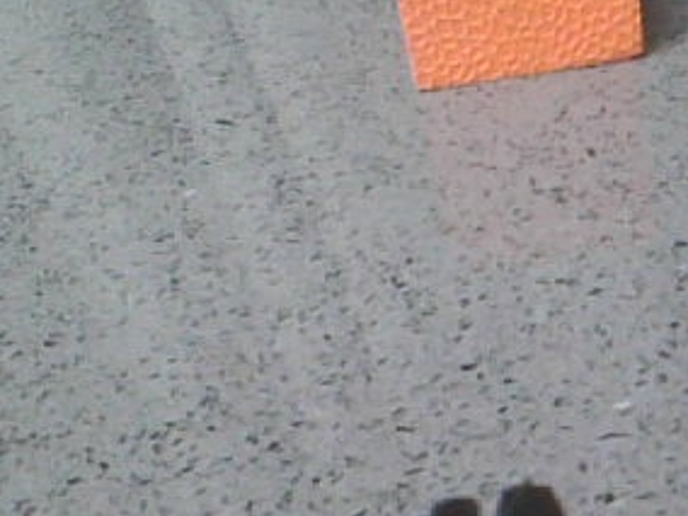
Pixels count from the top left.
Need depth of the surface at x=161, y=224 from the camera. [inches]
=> Around 11.1 in.
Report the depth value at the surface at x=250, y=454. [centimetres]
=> It's about 21.0 cm away.
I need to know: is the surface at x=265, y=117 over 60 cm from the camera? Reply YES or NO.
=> NO.
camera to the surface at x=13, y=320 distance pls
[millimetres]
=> 260 mm, roughly.
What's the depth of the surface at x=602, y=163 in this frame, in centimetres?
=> About 26.4 cm.
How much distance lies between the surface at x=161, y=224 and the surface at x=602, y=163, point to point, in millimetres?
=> My estimate is 102 mm.
